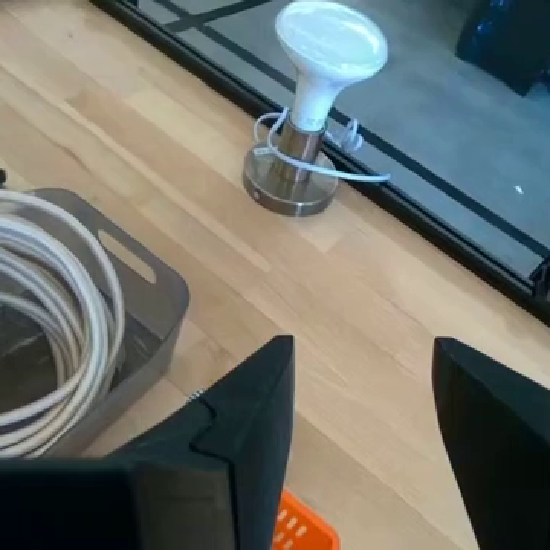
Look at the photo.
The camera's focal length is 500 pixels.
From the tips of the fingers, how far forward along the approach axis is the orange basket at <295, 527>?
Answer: 0.112 meters.
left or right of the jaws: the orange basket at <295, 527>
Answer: Left.
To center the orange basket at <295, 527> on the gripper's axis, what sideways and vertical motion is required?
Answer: Left 0.025 meters, down 0.174 meters.
